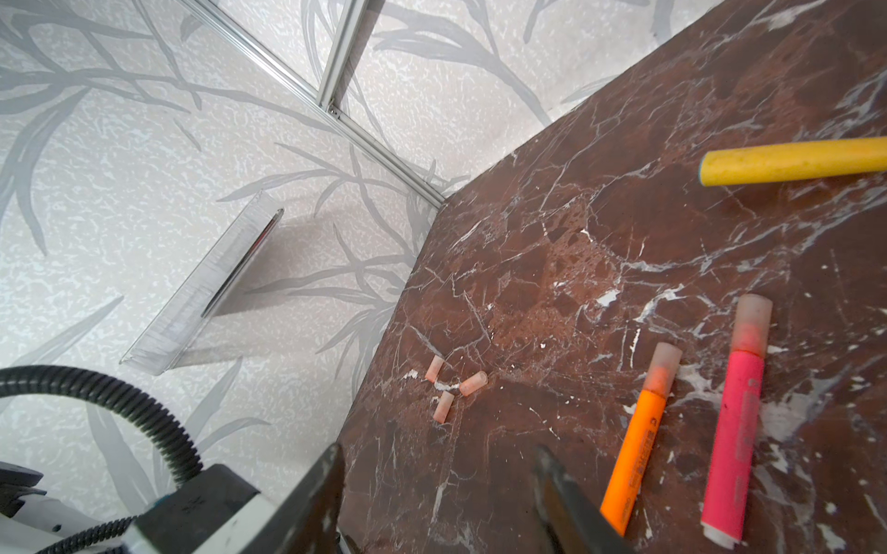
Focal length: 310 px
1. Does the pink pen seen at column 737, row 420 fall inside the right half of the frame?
yes
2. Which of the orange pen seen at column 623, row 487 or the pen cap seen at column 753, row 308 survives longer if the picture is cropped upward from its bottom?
the pen cap
